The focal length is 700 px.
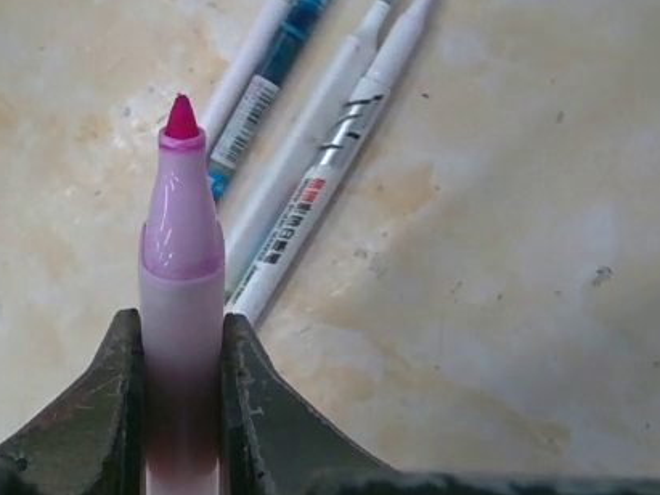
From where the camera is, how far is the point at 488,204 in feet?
0.68

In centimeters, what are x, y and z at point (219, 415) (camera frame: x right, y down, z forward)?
(-1.5, 2.2, 9.0)

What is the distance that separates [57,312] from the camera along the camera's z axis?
0.24 m

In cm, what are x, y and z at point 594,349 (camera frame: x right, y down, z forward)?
(6.9, 2.7, 19.9)

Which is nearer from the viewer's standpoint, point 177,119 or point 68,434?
point 68,434

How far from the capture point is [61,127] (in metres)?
0.24

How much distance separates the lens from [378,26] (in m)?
0.21

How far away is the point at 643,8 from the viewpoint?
0.657 ft

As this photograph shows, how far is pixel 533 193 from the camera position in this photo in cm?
20.5

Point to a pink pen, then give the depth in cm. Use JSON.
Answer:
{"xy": [180, 235], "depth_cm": 10.4}

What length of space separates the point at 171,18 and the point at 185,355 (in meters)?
0.16

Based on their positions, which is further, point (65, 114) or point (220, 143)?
point (65, 114)

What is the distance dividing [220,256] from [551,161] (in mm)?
124

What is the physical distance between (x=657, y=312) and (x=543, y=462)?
1.94 inches

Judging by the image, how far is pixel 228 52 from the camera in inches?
9.03

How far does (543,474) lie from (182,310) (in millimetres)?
132

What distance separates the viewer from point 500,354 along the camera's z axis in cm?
20.5

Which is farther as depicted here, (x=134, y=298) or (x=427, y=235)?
(x=134, y=298)
